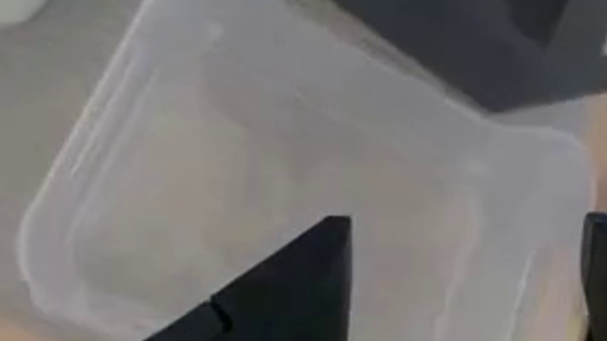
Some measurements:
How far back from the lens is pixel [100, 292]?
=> 30.5 cm.
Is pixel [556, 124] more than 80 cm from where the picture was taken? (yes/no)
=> No.
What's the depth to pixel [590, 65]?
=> 33.6 cm.
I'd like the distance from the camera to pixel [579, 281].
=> 37.9 cm.
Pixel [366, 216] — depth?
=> 34.6 cm.
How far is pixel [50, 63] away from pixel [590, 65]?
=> 25.4 cm.
